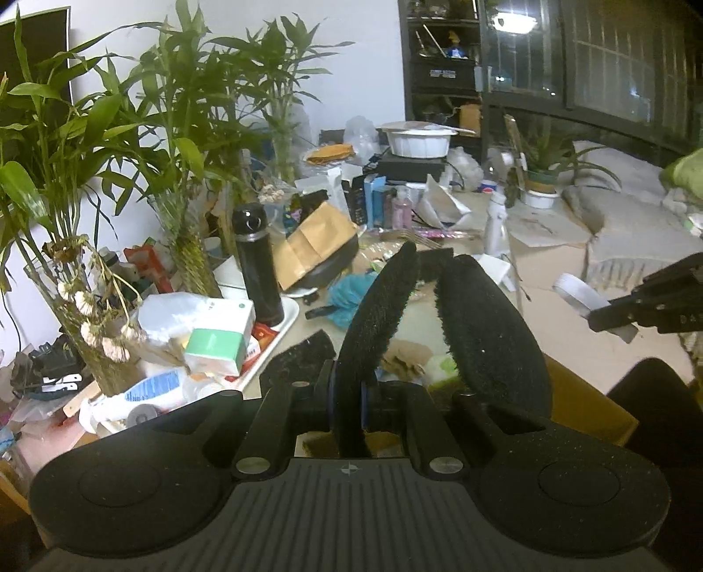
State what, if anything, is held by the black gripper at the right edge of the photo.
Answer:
a roll of white tape
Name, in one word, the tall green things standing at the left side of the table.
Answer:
plants
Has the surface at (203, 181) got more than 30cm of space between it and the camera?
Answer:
Yes
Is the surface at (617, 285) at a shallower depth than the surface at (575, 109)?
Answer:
Yes
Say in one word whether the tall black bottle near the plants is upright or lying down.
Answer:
upright
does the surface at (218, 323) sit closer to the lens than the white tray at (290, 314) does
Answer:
Yes
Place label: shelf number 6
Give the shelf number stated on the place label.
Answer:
The shelf number is 6.
